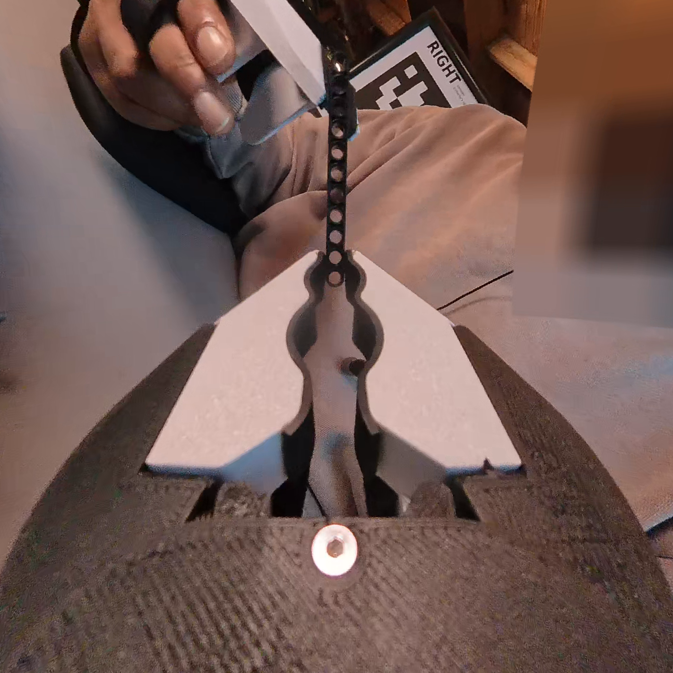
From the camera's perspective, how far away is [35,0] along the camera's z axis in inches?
9.83

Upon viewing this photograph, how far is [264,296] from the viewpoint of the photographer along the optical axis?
106 millimetres

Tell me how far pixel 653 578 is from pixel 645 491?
21.1 centimetres

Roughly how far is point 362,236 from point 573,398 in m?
0.186

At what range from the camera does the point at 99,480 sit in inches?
2.57

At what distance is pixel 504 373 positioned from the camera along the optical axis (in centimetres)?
8.4

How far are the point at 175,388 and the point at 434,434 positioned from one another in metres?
0.052

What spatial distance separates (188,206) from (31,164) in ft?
0.448

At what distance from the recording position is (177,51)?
14.9cm

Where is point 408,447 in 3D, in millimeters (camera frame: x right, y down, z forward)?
(13, 19, 70)

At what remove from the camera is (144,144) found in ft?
0.847

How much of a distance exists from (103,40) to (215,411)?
0.682 feet

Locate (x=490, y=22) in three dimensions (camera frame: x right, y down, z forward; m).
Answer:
(1.681, -3.438, 3.755)

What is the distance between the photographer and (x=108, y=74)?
184 mm

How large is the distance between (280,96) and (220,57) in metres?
0.045

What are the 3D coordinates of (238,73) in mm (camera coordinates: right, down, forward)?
(-54, -144, 191)

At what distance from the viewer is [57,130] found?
205 mm

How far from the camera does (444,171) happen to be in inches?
12.58
